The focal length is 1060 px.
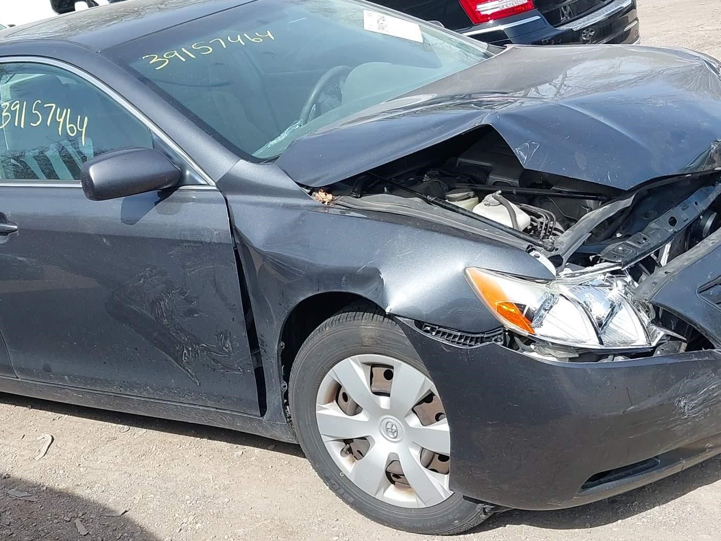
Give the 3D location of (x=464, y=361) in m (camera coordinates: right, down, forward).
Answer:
(0.30, 0.26, 3.10)

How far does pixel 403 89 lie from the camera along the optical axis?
423 centimetres

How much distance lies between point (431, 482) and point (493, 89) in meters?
1.41

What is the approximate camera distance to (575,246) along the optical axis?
313 centimetres

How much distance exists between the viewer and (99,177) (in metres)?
3.48

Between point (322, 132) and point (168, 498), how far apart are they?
152 centimetres

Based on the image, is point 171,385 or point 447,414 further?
point 171,385

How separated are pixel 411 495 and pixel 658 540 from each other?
0.76 metres

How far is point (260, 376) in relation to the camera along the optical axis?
3670mm

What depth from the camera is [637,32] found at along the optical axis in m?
8.30

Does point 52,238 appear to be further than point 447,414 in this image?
Yes

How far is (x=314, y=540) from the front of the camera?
3.57 meters

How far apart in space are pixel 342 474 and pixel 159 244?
1.02 meters

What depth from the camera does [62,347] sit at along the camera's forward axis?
4147 mm

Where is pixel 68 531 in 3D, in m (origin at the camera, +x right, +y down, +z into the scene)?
(-1.10, 0.99, 3.92)

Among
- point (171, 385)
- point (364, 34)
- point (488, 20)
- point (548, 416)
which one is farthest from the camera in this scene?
point (488, 20)

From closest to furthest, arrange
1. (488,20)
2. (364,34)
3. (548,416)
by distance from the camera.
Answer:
(548,416), (364,34), (488,20)

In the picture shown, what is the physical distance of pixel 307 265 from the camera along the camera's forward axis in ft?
11.1

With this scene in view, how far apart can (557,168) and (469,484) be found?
39.1 inches

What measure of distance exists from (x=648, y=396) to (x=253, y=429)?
56.1 inches

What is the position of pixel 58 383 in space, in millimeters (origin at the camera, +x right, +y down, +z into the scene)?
(-1245, 468, 4274)

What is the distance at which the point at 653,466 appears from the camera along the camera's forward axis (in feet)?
10.4

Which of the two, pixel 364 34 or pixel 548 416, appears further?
pixel 364 34
